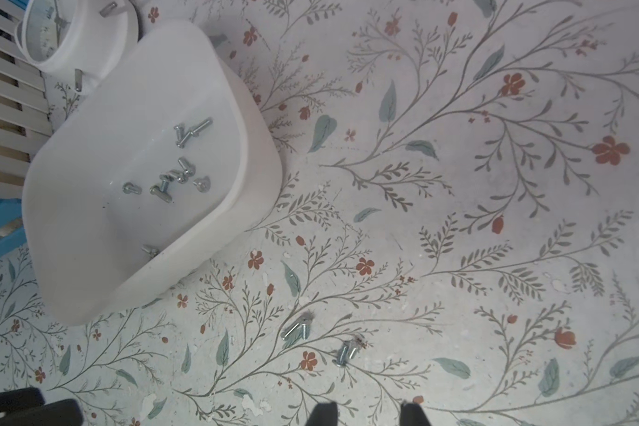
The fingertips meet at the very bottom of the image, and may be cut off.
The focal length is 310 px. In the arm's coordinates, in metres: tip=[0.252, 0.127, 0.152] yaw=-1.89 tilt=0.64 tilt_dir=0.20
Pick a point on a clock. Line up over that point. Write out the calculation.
Clock: at (78, 33)
Spot straight below the gripper: (435, 335)
Offset right in the picture ≈ -0.334 m
Offset up in the picture ≈ 0.256 m
Picture right, in the arm's axes = (cos(yaw), sin(yaw)) = (cos(-1.89), sin(-1.89)) = (-0.314, -0.949)
Picture up, in the arm's axes = (-sin(yaw), cos(yaw)) = (0.949, -0.314)
Move = offset right × picture right + offset up × picture up = -0.334 × (-0.314, -0.949) + 0.256 × (0.949, -0.314) = (0.348, 0.237) m
Goal = tip + move = (0.252, 0.127) + (0.348, 0.237) = (0.600, 0.364) m
Distance to move = √(0.348² + 0.237²) = 0.421 m
Lined up to begin with (within 0.02 m)? 0.421 ≥ 0.02, so no
